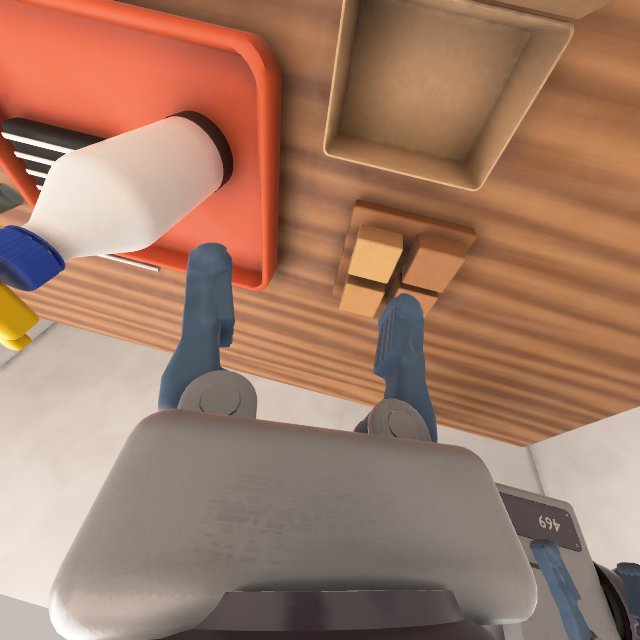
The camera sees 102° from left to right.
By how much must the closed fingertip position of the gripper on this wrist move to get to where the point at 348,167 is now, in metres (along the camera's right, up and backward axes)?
(0.034, 0.148, -0.153)

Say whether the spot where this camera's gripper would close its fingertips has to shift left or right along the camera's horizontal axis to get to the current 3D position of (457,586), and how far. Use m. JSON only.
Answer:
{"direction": "right", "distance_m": 0.024}

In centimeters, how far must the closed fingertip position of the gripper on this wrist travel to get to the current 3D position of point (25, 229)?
16.9

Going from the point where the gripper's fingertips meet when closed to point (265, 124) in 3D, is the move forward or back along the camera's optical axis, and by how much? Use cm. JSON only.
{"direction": "forward", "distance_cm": 10.2}

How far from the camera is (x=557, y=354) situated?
0.408 m

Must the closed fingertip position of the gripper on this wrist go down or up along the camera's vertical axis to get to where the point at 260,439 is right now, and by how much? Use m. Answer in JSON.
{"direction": "down", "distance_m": 0.036}

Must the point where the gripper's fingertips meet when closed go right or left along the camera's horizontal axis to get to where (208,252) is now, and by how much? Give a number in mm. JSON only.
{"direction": "left", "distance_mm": 39}

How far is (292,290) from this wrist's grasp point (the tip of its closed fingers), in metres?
0.308

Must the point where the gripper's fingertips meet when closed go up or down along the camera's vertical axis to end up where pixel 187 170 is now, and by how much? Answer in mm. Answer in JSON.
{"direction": "up", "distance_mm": 115}

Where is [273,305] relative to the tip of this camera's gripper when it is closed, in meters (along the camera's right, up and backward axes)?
(-0.081, 0.011, -0.341)

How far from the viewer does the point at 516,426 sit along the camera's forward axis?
1.956 ft

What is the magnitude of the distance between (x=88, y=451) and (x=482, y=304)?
2.457m

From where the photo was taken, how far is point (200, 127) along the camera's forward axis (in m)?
0.248

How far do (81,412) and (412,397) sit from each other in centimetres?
263.1

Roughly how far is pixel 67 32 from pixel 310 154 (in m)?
0.240

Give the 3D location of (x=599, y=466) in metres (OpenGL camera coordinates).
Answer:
(1.845, -0.967, -1.693)

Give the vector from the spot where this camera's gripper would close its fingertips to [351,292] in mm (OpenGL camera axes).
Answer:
(44, 20, -206)

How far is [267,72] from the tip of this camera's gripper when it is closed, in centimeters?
20.1

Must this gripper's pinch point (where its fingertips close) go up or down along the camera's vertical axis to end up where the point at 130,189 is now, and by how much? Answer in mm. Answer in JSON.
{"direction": "up", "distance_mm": 75}

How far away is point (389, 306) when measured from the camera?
0.397 ft
